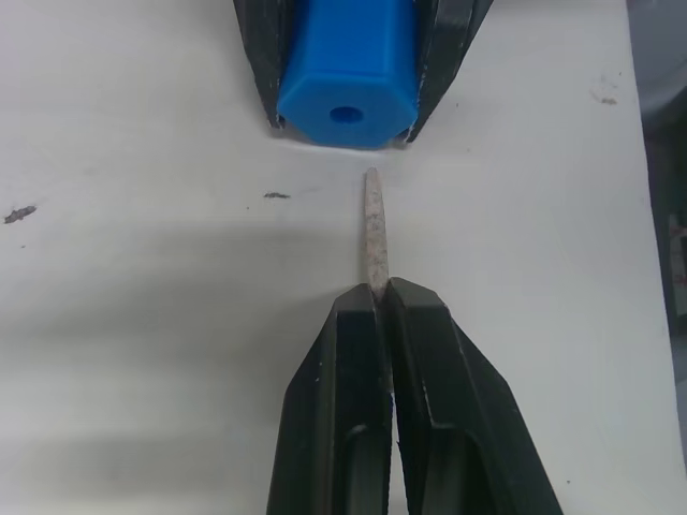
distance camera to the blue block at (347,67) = 82 millimetres
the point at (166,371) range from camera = 98 millimetres
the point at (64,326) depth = 98 millimetres
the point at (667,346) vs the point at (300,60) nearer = the point at (300,60)
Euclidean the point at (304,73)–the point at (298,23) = 14 millimetres
